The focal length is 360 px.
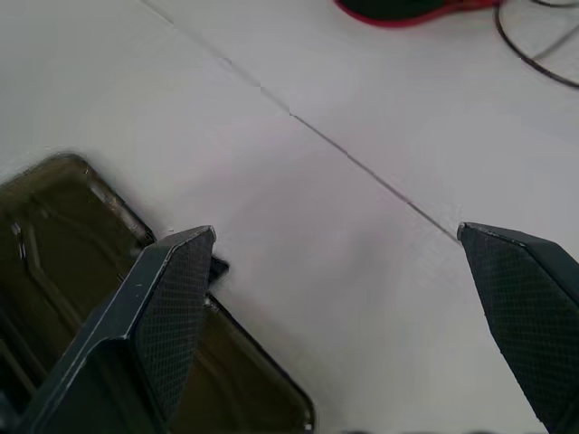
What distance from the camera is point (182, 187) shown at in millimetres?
215

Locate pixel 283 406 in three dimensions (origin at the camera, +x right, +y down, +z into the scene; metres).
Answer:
(0.000, 0.083, 0.155)

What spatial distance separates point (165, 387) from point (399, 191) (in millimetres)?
198

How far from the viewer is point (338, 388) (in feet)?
0.540

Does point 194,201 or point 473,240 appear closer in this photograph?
point 473,240

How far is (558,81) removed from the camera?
0.311 metres

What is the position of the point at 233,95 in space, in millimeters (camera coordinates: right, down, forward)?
(-37, -88, 259)

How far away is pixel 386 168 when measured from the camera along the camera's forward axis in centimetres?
24.1

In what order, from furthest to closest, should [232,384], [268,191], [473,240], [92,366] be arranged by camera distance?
[268,191] → [232,384] → [473,240] → [92,366]

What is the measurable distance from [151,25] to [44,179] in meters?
0.161

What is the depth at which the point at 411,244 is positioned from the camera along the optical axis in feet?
0.698

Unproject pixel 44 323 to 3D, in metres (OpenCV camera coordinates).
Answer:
(-0.119, 0.053, 0.175)

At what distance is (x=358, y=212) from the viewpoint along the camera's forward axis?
220mm

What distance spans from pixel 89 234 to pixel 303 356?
0.134 m

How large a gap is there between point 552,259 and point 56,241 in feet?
0.714

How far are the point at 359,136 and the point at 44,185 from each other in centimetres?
20.3

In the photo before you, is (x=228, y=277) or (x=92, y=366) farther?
(x=228, y=277)

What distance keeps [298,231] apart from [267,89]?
12.1 cm

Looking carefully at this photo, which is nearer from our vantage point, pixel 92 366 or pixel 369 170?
pixel 92 366

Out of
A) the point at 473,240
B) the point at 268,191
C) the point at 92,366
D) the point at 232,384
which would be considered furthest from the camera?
the point at 268,191

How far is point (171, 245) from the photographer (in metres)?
0.079

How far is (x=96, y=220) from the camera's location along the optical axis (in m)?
0.201

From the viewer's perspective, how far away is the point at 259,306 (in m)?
0.181
